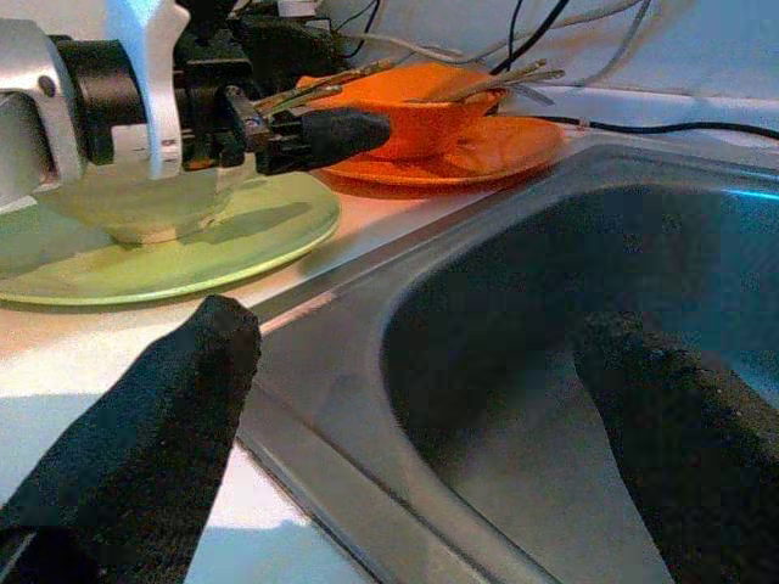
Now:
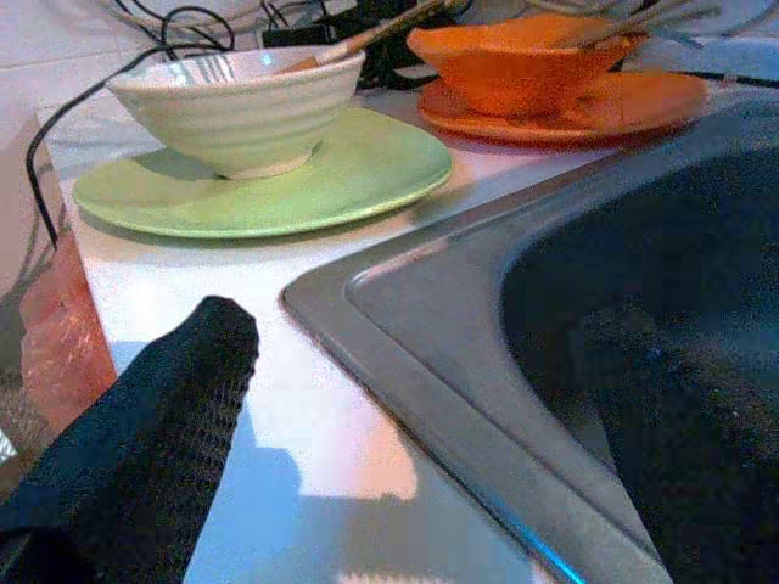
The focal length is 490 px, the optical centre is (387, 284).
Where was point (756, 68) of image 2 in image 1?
[605, 115]
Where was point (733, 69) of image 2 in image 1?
[586, 115]
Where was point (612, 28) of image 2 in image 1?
[476, 87]
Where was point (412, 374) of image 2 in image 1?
[296, 432]
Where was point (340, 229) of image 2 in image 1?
[230, 285]
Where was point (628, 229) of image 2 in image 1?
[503, 266]
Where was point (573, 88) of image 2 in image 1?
[452, 133]
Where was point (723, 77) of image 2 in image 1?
[579, 122]
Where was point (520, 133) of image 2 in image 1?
[406, 177]
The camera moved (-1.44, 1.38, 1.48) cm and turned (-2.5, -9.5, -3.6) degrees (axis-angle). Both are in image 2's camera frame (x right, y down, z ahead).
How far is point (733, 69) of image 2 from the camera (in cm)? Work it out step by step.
In image 1: (586, 115)
Lens distortion: small
With the camera's turn undone = (586, 115) rotated by (2.5, 9.5, 3.6) degrees = (705, 91)
Shift in x = 705 - 733 = -28 px
Pixels from centre = 705 - 387 = 318 px
Depth = (focal length × move right - pixels from centre × move ahead) / shift = (490 × (-1.44) - 318 × 1.48) / (-28) = (-705.6 - 470.64) / (-28) = -1176.24 / (-28) = 42.0 cm
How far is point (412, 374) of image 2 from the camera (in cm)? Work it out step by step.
In image 1: (296, 432)
Lens distortion: small
With the camera's turn undone = (296, 432) rotated by (2.5, 9.5, 3.6) degrees = (371, 403)
Shift in x = 371 - 412 = -41 px
Pixels from centre = 371 - 387 = -16 px
Depth = (focal length × move right - pixels from centre × move ahead) / shift = (490 × (-1.44) - (-16) × 1.48) / (-41) = (-705.6 - (-23.68)) / (-41) = -681.92 / (-41) = 16.6 cm
